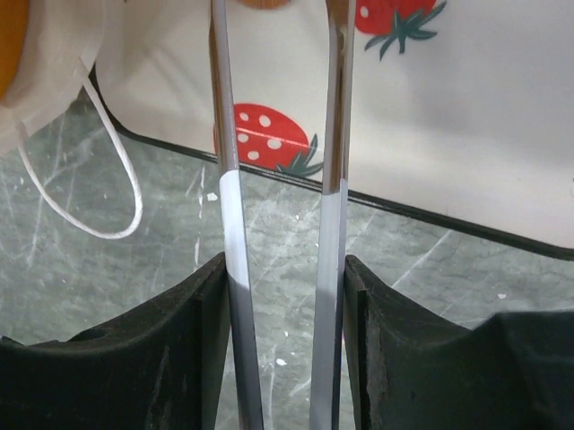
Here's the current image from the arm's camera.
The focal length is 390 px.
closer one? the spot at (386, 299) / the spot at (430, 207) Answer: The spot at (386, 299).
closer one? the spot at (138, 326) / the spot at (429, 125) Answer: The spot at (138, 326).
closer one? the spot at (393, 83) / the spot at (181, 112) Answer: The spot at (393, 83).
